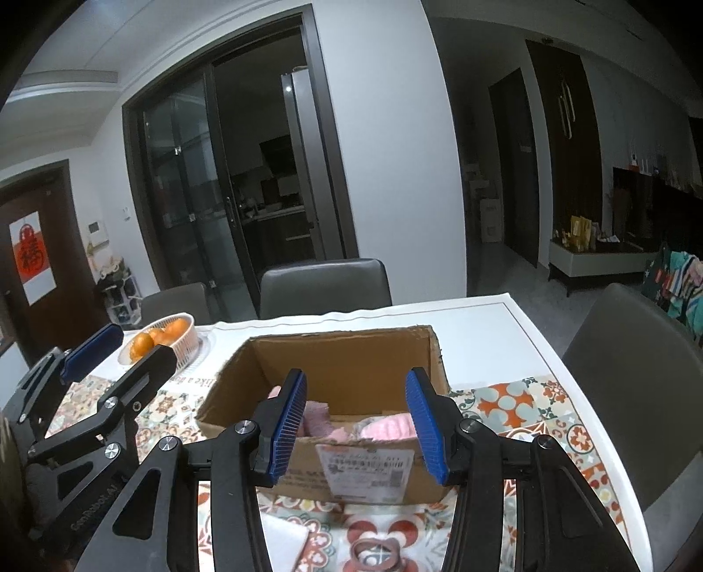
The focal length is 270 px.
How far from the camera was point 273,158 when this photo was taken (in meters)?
3.136

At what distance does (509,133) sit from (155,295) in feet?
11.140

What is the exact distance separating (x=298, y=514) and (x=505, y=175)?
356.9 centimetres

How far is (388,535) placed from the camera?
0.207m

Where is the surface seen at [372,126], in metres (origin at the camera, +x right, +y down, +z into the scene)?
(0.085, -0.862, 1.127)

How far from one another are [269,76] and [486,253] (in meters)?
3.349

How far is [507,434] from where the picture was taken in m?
0.287

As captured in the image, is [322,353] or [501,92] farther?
[501,92]

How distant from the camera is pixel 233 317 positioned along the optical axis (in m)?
1.891

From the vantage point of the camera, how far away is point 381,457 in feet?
0.589

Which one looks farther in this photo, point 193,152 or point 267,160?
point 267,160

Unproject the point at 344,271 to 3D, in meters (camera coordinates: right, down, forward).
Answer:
(-0.028, -0.081, 0.690)

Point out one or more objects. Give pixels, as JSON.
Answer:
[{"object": "white paper", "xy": [286, 541]}]

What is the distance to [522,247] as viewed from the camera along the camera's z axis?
2.651 metres

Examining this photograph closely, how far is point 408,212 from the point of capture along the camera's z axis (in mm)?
1313

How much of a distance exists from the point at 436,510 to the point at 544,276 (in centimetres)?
264.4

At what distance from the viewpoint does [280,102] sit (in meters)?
2.714

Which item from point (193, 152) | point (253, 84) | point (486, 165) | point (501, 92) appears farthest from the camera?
point (486, 165)
